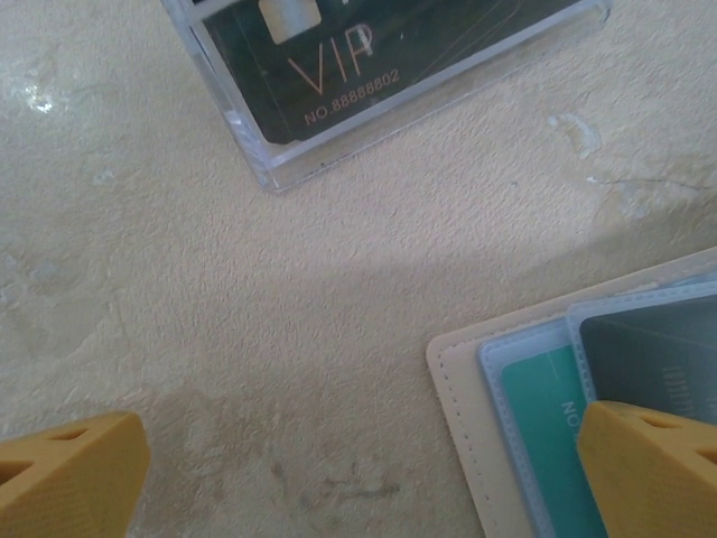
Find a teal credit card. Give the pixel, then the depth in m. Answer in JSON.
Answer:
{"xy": [546, 433], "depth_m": 0.103}

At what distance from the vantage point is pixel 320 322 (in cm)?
11.1

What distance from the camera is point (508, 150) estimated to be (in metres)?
0.12

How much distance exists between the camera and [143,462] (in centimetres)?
9.5

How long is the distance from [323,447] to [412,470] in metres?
0.02

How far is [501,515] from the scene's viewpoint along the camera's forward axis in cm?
10.5

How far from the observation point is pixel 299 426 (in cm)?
10.8

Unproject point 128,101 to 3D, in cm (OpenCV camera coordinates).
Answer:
(-6.1, -4.4, 11.7)

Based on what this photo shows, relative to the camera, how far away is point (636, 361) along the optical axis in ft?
0.30

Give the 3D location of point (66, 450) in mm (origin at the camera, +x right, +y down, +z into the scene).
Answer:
(-49, 32, 74)

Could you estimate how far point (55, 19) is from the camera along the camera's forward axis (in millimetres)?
119

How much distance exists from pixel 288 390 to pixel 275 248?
3.6 cm

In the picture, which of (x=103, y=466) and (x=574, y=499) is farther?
(x=574, y=499)

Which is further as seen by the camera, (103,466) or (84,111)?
(84,111)

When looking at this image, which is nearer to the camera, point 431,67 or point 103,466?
point 103,466

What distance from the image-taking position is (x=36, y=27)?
11.9 cm

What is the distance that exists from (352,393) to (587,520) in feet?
0.20
